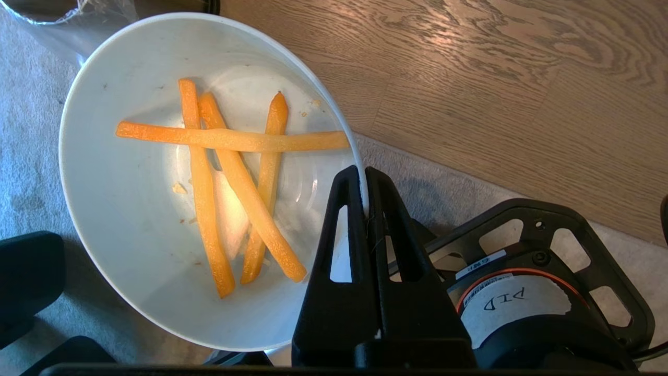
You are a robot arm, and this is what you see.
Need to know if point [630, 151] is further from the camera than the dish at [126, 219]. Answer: Yep
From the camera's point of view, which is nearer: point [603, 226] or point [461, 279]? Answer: Point [461, 279]
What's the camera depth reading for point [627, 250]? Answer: 73.0 cm
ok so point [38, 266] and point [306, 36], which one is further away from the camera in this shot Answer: Point [38, 266]
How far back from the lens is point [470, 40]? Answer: 66.7 cm
